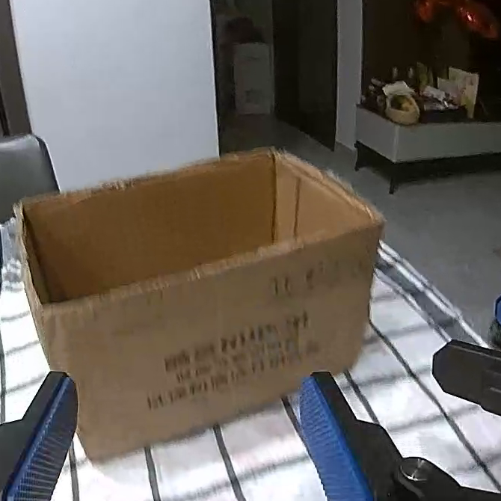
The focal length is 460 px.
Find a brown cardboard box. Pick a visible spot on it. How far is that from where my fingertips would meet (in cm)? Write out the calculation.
Where the fingertips would meet: pixel (187, 383), depth ≈ 13.1 cm
Brown cardboard box: pixel (187, 296), depth ≈ 25.8 cm
Forward = object depth − fingertip depth = 25.8 − 13.1 = 12.7 cm
Right of the fingertips ≈ 0.0 cm
Down from the fingertips ≈ -1.6 cm
Distance = √(forward² + right² + down²) = √(12.7² + 0.0² + (-1.6)²) = 12.8 cm
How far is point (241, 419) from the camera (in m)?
0.35
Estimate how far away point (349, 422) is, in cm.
9.4
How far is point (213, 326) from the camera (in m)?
0.28
